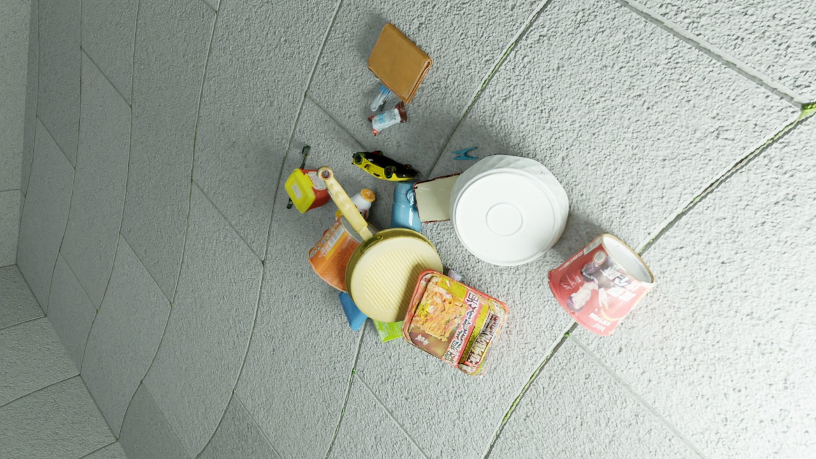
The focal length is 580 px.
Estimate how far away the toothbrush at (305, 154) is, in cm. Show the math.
Edges: (307, 145), (287, 209)
Actual span parallel to the image plane ≈ 16.5 cm
Span in the image = √((307 - 287)² + (209 - 145)²) = 67 px
Depth = focal length × actual span / span in the image = 580 × 16.5 / 67 = 142.8 cm
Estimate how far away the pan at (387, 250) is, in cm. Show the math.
Edges: (318, 173), (442, 271)
Actual span parallel to the image plane ≈ 31.0 cm
Span in the image = √((442 - 318)² + (271 - 173)²) = 158 px
Depth = focal length × actual span / span in the image = 580 × 31.0 / 158 = 113.8 cm
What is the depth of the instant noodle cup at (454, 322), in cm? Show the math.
Edges: (410, 300), (497, 338)
Actual span parallel to the image plane ≈ 18.4 cm
Span in the image = √((497 - 410)² + (338 - 300)²) = 95 px
Depth = focal length × actual span / span in the image = 580 × 18.4 / 95 = 112.3 cm
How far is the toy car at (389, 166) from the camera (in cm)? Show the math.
Edges: (354, 152), (413, 180)
Actual span parallel to the image plane ≈ 13.4 cm
Span in the image = √((413 - 354)² + (180 - 152)²) = 65 px
Depth = focal length × actual span / span in the image = 580 × 13.4 / 65 = 119.6 cm
